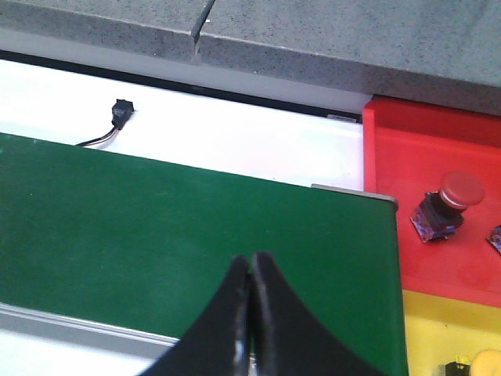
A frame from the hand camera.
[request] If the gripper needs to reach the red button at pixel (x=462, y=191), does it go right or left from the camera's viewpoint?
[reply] right
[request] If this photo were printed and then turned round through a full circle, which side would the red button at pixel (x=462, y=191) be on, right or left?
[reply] right
